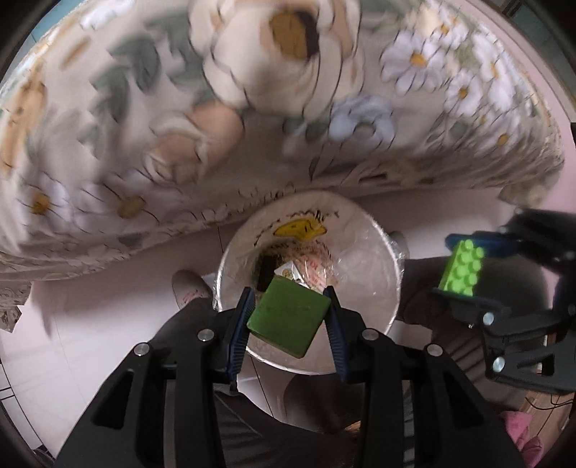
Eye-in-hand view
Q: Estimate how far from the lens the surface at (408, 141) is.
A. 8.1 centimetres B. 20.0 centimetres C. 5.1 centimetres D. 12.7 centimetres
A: D.
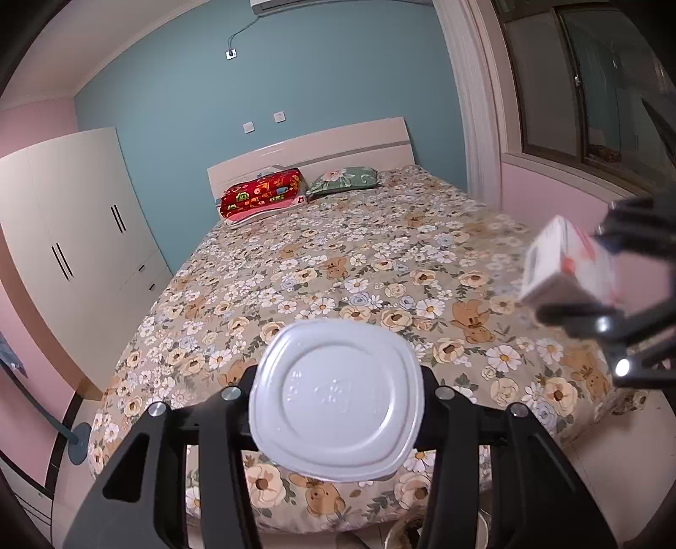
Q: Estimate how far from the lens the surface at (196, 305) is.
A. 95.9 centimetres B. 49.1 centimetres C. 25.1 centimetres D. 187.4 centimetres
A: A.
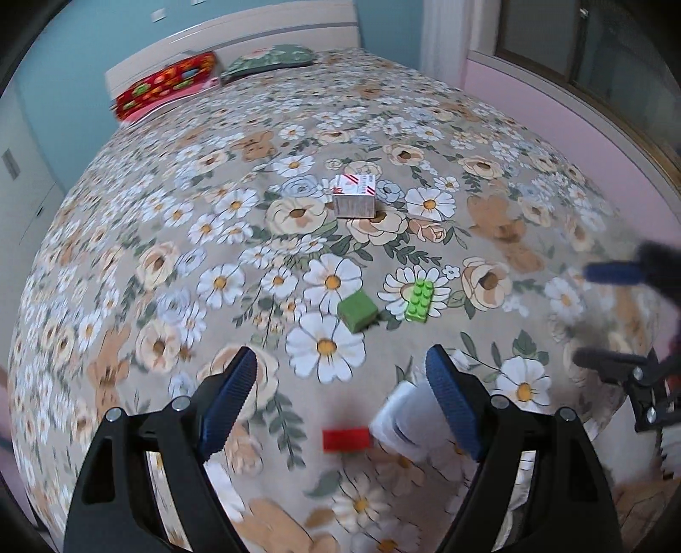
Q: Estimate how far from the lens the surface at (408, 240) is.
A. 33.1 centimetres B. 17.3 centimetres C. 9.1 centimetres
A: A.
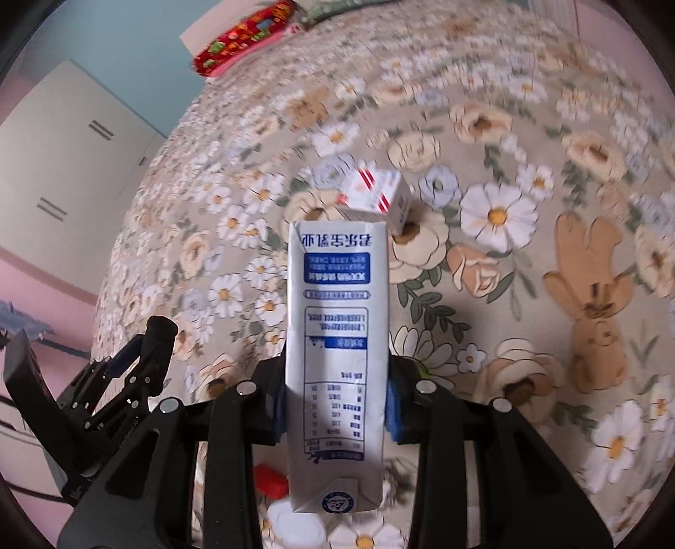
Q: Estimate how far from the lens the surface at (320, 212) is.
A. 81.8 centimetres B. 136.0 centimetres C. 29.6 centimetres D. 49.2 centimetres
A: C.
